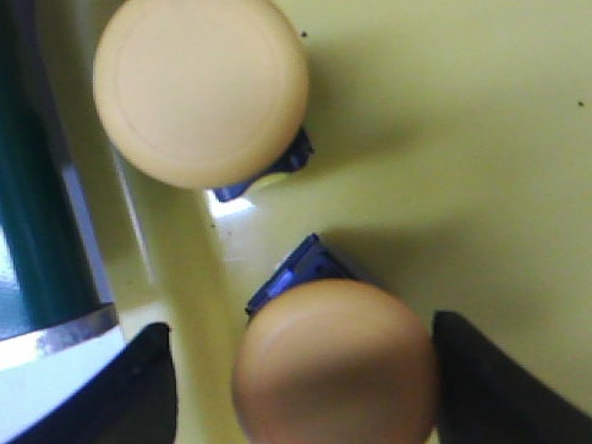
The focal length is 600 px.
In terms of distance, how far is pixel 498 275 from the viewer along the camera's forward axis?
0.187 meters

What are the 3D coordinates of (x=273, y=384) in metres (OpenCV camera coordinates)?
(-0.004, 0.029, 0.108)

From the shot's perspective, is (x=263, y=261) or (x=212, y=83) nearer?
(x=212, y=83)

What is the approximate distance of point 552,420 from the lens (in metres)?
0.078

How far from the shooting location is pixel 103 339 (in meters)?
0.189

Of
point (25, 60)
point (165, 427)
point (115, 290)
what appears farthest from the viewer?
point (115, 290)

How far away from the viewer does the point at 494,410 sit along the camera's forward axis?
8.4 cm

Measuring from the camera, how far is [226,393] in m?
0.176

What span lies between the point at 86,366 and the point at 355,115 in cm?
11.4

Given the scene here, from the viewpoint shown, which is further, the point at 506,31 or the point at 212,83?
the point at 506,31

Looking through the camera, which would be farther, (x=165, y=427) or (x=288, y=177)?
(x=288, y=177)

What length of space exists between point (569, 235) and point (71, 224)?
0.144m

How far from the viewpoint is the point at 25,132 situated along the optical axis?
0.121 meters

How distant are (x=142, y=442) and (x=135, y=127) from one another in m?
0.053

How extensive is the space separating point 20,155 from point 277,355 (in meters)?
0.064

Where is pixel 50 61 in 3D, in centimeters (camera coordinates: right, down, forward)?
(-6.2, -4.1, 15.3)

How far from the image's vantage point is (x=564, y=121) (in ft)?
0.607

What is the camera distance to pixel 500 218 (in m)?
0.186

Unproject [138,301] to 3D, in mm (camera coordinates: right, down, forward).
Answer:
(-41, 21, 158)

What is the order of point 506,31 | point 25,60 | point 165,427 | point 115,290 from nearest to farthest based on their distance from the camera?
point 165,427 < point 25,60 < point 115,290 < point 506,31

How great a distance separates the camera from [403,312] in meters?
0.112

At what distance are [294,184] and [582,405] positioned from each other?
0.366ft
